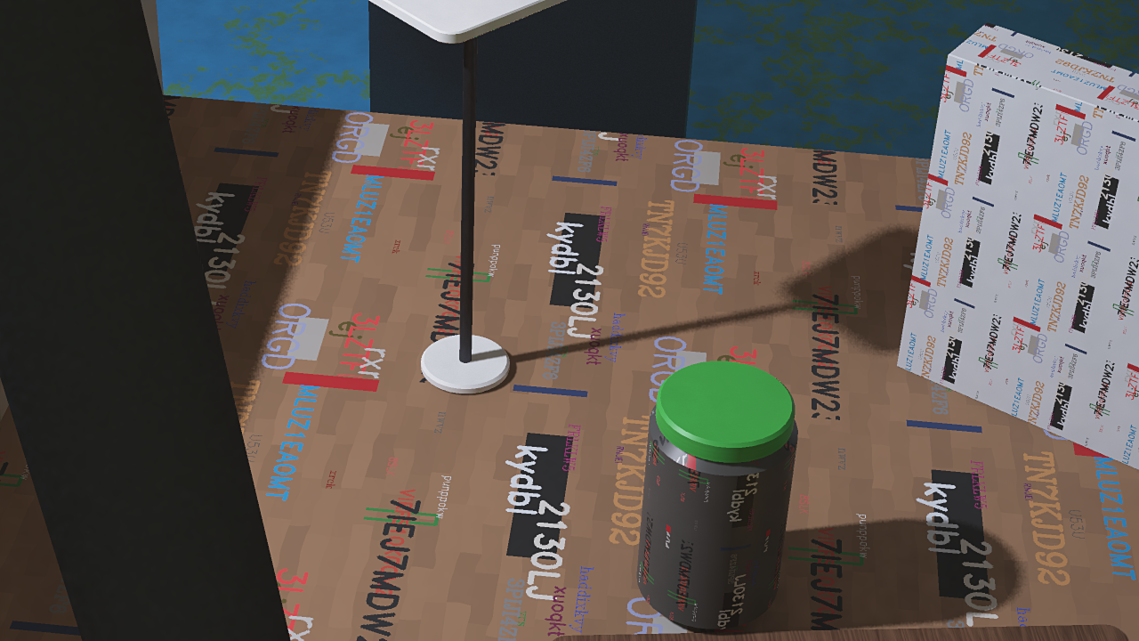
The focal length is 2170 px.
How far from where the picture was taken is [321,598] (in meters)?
1.34

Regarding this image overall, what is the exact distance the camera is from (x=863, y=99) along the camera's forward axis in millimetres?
3185

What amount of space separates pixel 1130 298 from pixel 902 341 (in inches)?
7.28

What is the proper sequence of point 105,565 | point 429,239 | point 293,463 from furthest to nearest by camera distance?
point 429,239
point 293,463
point 105,565

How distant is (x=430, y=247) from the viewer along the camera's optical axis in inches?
65.00

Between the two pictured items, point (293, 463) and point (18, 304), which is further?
point (293, 463)

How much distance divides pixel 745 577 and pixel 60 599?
1.371 ft

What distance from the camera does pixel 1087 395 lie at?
57.71 inches

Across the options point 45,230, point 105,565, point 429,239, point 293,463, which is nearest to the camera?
point 45,230

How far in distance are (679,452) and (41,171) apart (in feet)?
2.05

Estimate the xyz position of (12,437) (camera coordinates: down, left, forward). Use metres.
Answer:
(0.078, 0.372, 1.450)

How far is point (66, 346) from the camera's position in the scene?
72.9cm

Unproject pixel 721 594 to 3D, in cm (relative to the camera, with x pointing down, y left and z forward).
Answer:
(16.4, -9.1, 130.3)

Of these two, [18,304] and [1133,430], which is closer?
[18,304]

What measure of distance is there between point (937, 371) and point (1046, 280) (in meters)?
0.12

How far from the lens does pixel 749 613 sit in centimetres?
132.1

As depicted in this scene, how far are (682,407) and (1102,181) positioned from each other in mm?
327

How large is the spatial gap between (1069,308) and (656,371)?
0.29 metres

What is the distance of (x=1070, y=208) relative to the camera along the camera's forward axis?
4.605 feet

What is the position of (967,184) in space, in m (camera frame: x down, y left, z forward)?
(-0.090, -0.265, 1.442)

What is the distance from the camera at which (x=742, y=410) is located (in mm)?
1264

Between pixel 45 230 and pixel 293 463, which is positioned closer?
pixel 45 230

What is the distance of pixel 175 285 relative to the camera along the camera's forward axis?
0.74 m
